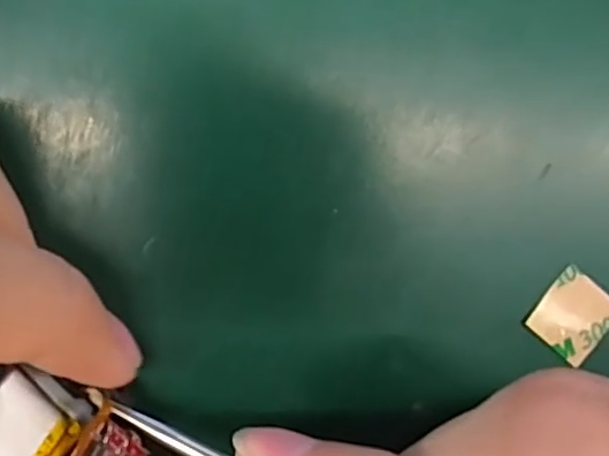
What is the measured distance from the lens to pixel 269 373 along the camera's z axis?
13.1 cm

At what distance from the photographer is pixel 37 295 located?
84mm

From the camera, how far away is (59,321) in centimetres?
8.8

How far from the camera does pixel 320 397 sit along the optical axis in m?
0.131

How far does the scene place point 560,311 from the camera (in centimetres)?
13.9

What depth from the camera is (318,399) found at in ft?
0.430

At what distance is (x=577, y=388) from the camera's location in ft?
0.313

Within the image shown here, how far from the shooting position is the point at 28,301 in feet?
0.272
